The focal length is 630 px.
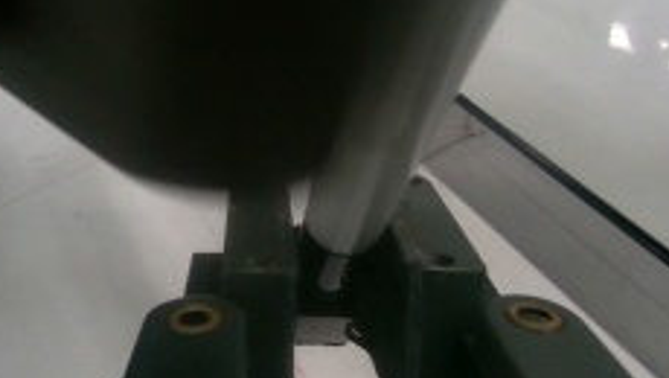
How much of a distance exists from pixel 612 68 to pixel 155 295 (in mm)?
149

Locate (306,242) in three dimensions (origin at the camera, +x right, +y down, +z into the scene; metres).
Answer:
(-0.004, 0.008, 0.094)

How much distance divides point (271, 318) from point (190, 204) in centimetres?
15.6

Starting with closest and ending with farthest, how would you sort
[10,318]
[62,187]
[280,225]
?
[280,225] → [10,318] → [62,187]

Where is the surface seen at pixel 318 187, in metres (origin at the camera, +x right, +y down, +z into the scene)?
(-0.002, 0.000, 0.080)

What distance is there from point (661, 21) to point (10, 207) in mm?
227

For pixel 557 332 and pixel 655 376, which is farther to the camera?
pixel 655 376

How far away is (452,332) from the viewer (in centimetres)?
7.9

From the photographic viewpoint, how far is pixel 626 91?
166mm

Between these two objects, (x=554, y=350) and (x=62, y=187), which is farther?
(x=62, y=187)

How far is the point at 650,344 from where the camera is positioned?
0.171 m

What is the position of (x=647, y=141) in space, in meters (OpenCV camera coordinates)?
(0.075, -0.012, 0.160)

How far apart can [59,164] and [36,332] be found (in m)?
0.082

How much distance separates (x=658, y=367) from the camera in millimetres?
167

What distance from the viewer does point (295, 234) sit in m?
0.092

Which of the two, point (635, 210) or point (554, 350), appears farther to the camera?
point (635, 210)

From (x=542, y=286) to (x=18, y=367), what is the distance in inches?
6.28

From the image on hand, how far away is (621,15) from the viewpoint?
171mm

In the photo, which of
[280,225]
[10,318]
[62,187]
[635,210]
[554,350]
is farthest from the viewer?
[62,187]

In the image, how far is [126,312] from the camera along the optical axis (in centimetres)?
19.9

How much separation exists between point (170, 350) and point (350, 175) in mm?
29

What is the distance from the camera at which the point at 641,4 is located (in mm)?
168

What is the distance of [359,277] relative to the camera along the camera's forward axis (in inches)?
3.83
